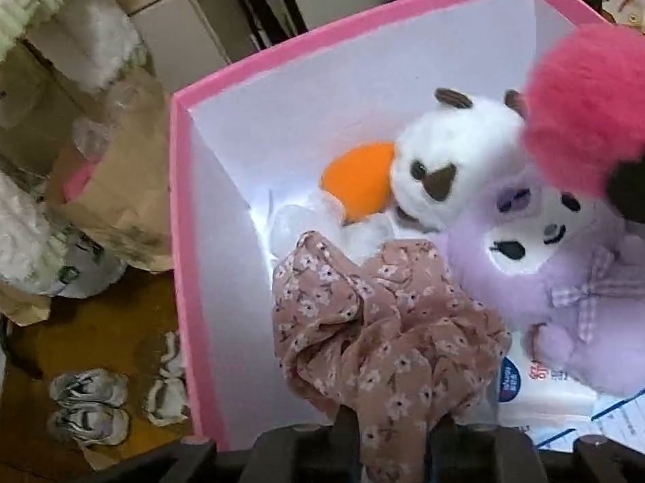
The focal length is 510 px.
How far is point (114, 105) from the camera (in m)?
0.796
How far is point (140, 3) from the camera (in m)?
0.825
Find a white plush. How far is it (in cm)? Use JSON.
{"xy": [464, 142], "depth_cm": 22.5}
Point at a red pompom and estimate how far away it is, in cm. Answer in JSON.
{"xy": [609, 93], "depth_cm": 10.2}
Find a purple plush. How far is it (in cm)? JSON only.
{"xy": [552, 260], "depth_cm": 17.9}
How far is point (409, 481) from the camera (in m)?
0.110
